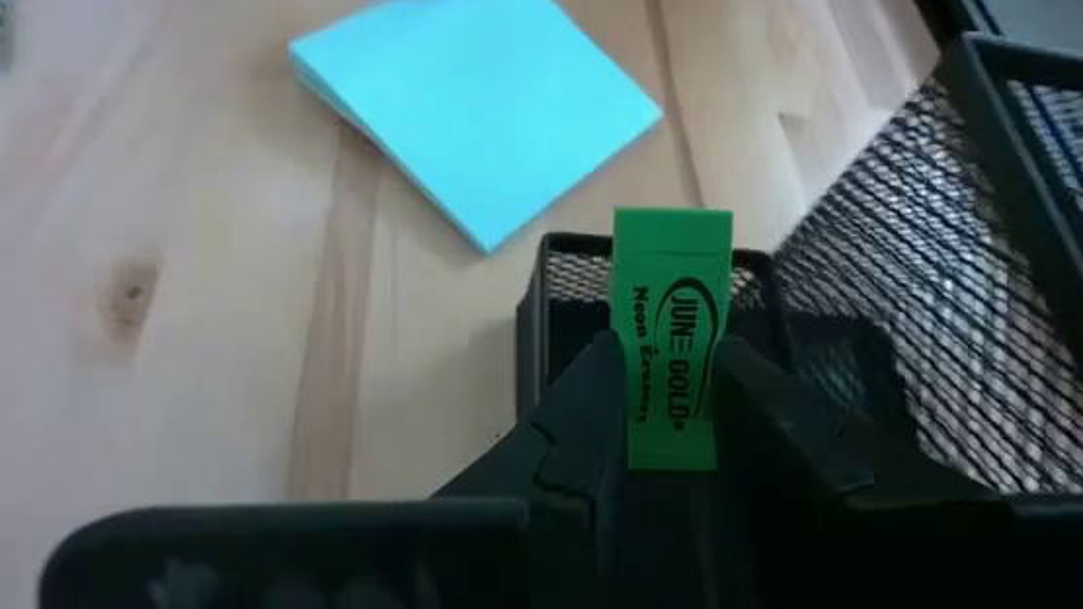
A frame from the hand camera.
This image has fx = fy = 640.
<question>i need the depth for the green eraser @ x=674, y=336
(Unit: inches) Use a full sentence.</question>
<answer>Seen from the camera, the green eraser @ x=674, y=336 lies at a depth of 4.0 inches.</answer>
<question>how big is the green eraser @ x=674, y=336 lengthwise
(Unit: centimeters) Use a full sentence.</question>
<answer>The length of the green eraser @ x=674, y=336 is about 4.5 centimeters.</answer>
